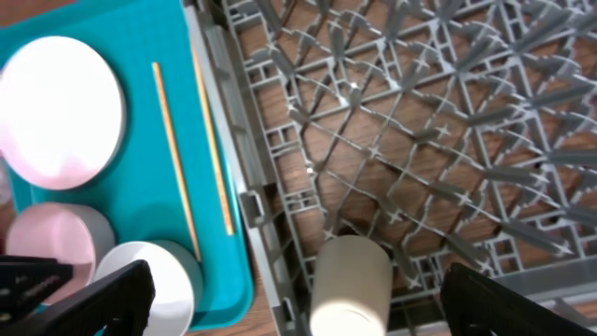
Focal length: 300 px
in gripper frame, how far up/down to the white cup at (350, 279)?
Shift 0.105 meters down.
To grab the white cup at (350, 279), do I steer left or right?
Right.
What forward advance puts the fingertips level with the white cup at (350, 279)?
Estimated 0.105 meters.
